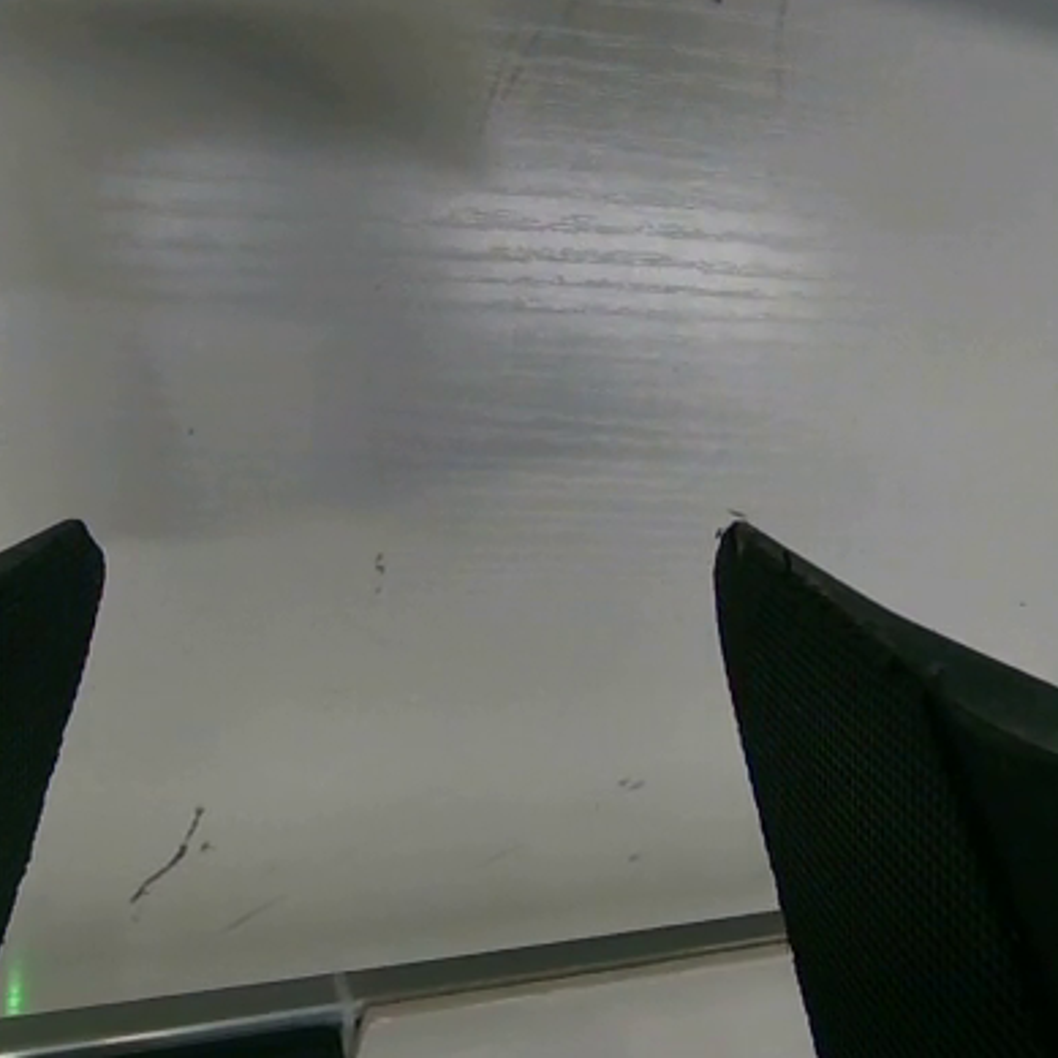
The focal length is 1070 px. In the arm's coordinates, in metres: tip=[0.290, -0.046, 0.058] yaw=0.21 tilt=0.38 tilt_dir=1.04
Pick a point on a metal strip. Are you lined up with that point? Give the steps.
Metal strip: pixel (314, 1002)
Spot straight below the gripper: (338, 353)
Offset right in the picture ≈ -0.020 m
Offset up in the picture ≈ -0.232 m
Picture right, in the arm's axes = (cos(yaw), sin(yaw)) = (cos(0.21), sin(0.21)) = (0.978, 0.208)
Picture up, in the arm's axes = (-sin(yaw), cos(yaw)) = (-0.208, 0.978)
Move = offset right · picture right + offset up · picture up = -0.020 · (0.978, 0.208) + (-0.232) · (-0.208, 0.978) = (0.029, -0.231) m
Goal = tip + move = (0.290, -0.046) + (0.029, -0.231) = (0.319, -0.277) m
Distance to move = √(0.029² + (-0.231)²) = 0.233 m
Lined up (within 0.02 m)? 0.233 ≥ 0.02, so no
